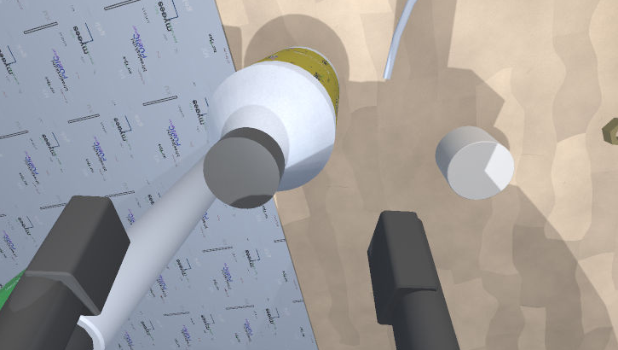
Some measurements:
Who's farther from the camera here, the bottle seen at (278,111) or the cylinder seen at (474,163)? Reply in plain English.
The cylinder is deeper.

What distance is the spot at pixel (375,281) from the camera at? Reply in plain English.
103 millimetres, roughly.

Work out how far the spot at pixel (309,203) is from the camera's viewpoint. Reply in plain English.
Estimated at 343 millimetres.

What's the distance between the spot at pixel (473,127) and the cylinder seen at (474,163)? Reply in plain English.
I get 41 millimetres.

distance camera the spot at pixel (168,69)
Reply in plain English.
Roughly 1226 millimetres from the viewpoint.

